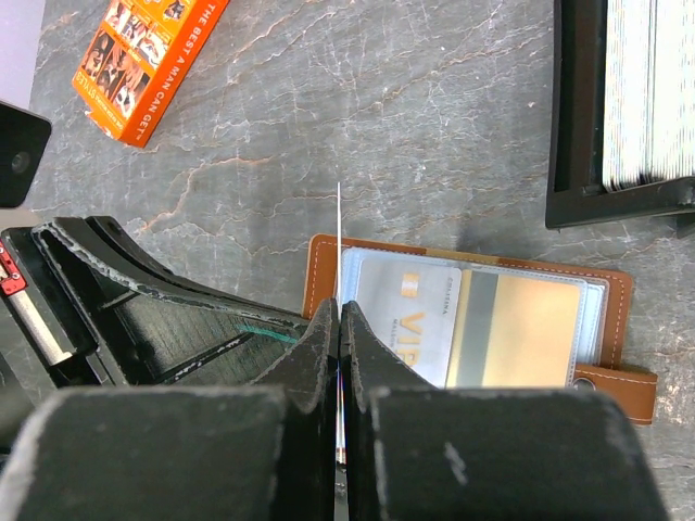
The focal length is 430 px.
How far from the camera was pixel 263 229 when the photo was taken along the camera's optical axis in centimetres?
29.8

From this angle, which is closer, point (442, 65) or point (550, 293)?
point (550, 293)

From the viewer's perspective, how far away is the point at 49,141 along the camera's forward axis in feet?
1.446

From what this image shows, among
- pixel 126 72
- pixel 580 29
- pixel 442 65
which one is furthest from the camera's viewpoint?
pixel 126 72

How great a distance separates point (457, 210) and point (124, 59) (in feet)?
0.993

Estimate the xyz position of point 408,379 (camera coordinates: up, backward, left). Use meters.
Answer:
(-0.023, -0.083, -0.012)

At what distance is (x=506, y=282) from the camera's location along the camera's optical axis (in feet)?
0.644

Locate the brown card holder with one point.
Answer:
(326,255)

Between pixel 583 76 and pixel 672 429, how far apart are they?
6.15 inches

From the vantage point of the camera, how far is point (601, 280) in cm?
19.7

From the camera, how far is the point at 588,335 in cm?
19.3

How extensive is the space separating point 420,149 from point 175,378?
177 millimetres

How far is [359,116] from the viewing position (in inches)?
10.57

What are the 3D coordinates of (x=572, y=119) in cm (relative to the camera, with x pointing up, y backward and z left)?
(6.1, -18.0, -9.7)

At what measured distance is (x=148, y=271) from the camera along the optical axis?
7.40 inches

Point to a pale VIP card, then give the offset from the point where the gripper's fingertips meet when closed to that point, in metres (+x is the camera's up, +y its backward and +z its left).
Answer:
(407, 315), offset (-0.008, -0.052, -0.031)

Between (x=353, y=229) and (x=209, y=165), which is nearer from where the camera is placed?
(x=353, y=229)

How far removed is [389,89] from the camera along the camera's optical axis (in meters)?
0.260

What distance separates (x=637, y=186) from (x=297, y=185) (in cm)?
19.5
